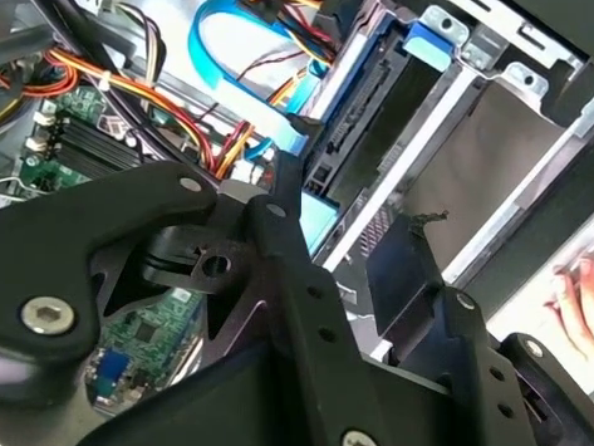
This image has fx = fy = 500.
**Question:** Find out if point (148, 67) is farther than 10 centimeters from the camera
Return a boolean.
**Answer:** true

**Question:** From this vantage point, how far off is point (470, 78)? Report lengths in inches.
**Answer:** About 7.1 inches from the camera.

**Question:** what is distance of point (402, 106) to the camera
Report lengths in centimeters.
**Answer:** About 18.6 centimeters.

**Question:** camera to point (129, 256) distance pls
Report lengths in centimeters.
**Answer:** I'd estimate 10.0 centimeters.

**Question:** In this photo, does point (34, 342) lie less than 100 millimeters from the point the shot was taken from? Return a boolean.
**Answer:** true

